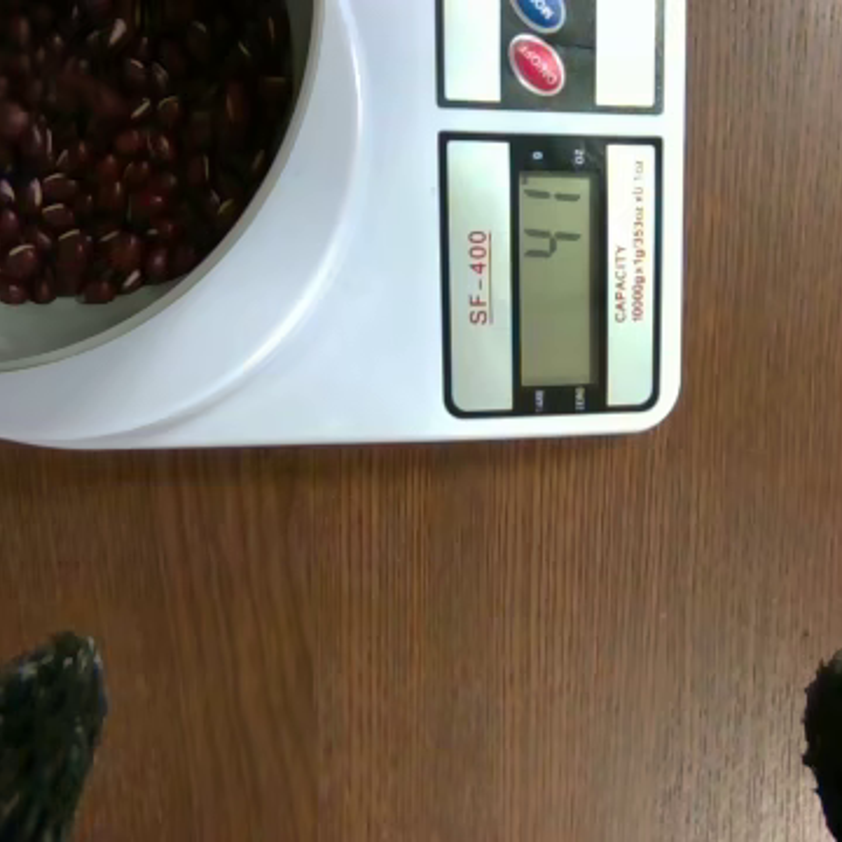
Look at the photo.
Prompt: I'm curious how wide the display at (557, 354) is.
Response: around 1.8 cm

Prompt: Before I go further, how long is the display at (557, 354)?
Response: around 5.2 cm

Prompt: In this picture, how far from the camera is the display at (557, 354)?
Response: around 19.2 cm

